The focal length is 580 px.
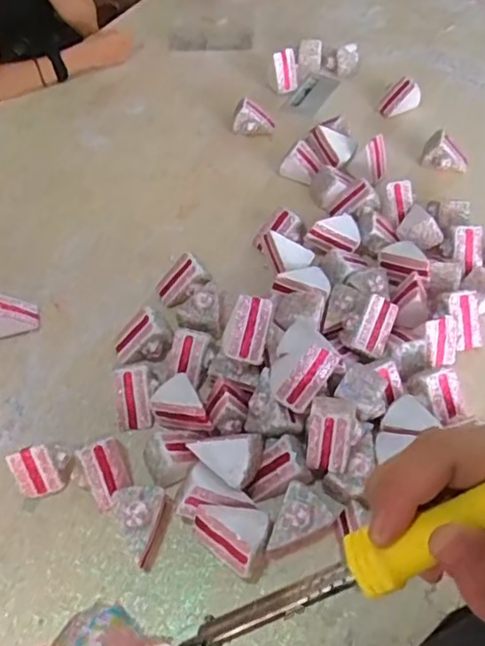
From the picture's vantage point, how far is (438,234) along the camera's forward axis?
988 millimetres

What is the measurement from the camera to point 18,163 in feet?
3.789

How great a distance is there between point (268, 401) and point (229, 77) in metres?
0.894

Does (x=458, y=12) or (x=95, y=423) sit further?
(x=458, y=12)

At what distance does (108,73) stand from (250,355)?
794mm

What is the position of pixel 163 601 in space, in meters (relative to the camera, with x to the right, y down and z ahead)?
(-0.095, 0.332, 0.721)

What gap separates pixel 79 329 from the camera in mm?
944

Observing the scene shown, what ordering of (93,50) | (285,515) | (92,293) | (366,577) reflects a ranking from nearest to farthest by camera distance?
(366,577)
(285,515)
(92,293)
(93,50)

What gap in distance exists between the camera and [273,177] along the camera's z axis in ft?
3.742

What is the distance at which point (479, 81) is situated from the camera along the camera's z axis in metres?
1.273

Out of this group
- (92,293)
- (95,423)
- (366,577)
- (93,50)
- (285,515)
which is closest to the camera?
(366,577)

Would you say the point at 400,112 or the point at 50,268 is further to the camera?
the point at 400,112

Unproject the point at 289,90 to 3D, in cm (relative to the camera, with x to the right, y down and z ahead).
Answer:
(10.6, -52.3, 127.8)

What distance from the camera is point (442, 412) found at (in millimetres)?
819

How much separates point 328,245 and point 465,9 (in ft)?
2.862

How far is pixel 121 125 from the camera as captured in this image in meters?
1.204

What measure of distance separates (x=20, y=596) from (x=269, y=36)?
4.128 feet

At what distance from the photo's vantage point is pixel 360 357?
2.837 ft

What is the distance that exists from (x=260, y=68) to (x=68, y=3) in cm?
48.8

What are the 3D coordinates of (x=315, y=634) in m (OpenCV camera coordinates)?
(0.084, 0.360, 0.702)

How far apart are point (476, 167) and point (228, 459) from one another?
0.765 m

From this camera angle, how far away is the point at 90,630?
0.950ft

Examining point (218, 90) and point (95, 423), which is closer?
point (95, 423)
